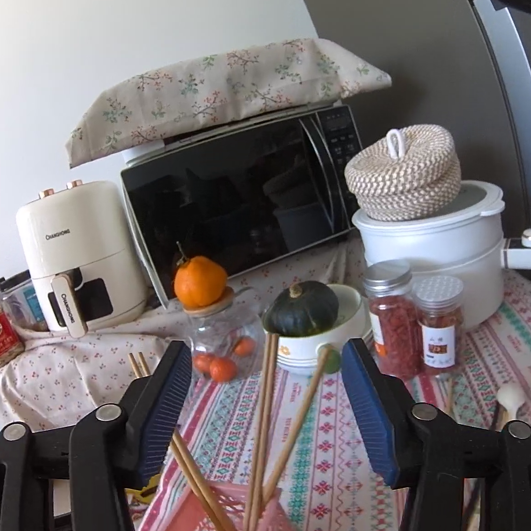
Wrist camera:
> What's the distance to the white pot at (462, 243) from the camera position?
Approx. 14.5 inches.
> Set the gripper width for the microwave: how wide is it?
Approx. 10.3 inches.
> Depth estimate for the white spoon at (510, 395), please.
Approx. 10.6 inches.
